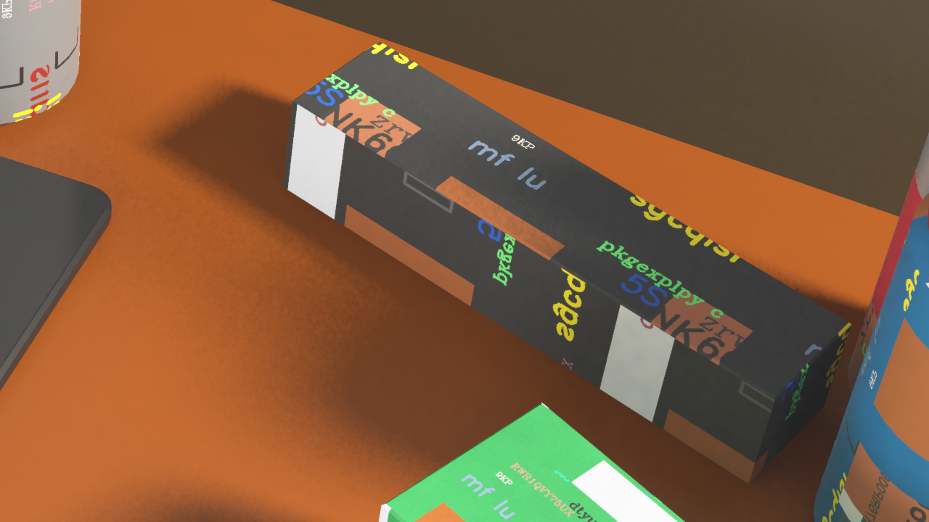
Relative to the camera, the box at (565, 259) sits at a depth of 80.4 cm.
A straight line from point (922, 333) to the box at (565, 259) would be 14.4 cm long.
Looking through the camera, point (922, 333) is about 69.8 cm away.
